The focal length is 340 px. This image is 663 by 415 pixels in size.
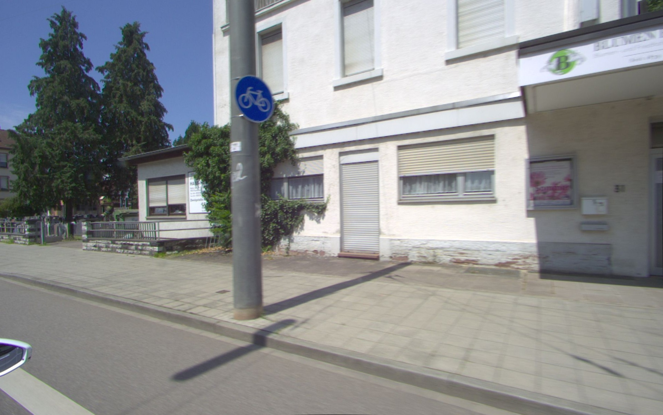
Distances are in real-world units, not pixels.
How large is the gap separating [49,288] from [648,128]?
11.8 m

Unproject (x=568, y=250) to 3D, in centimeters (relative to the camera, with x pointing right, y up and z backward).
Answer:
(455, -67, -651)

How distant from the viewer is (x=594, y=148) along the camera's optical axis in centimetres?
632

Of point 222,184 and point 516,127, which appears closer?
point 516,127

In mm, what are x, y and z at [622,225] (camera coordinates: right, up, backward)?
(5232, -204, -6114)

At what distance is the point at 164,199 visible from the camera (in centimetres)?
1366

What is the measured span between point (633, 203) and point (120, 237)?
1427 centimetres

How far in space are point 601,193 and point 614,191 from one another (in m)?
0.20

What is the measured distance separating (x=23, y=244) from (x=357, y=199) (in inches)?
658

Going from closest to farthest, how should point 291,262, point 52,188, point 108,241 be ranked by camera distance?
point 291,262 < point 108,241 < point 52,188

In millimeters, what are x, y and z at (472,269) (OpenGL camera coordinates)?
(2899, -1096, -6983)

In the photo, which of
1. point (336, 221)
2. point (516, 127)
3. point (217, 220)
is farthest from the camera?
point (217, 220)

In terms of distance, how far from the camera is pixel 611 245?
243 inches

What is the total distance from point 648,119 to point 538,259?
2.94 m

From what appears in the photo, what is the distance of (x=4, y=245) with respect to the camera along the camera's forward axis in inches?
622

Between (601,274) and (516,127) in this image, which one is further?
(516,127)

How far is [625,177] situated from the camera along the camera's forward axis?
608 centimetres

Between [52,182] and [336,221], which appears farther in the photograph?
[52,182]

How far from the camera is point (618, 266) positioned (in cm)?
616

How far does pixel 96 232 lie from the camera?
13.1 meters

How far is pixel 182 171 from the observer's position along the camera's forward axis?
12.8 metres

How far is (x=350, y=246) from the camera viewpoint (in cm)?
912

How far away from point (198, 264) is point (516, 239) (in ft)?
25.2
